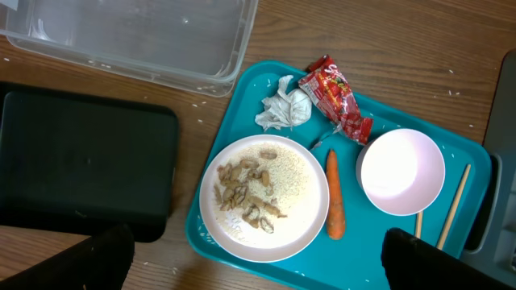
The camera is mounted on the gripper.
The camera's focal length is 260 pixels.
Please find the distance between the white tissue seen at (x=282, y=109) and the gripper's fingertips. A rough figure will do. 28 centimeters.
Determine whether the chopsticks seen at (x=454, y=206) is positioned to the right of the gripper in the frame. Yes.
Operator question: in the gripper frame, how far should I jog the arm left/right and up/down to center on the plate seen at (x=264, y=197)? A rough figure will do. 1 centimeter to the right, 16 centimeters down.
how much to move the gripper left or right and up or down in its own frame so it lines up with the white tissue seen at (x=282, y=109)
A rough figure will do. 3 centimeters to the right, 4 centimeters down.
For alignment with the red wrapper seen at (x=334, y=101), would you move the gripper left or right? Right.
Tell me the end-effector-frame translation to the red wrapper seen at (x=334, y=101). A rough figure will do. 11 centimeters to the right, 3 centimeters down, 28 centimeters forward.
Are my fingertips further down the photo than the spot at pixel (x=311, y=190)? Yes.
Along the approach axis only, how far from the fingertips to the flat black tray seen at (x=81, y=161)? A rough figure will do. 26 centimeters.
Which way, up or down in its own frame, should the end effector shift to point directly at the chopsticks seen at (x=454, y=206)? Down.
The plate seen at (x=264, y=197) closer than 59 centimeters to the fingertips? Yes.
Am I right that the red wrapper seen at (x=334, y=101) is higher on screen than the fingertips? Yes.
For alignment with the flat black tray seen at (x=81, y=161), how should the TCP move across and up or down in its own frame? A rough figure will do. 26 centimeters to the left, 11 centimeters down.
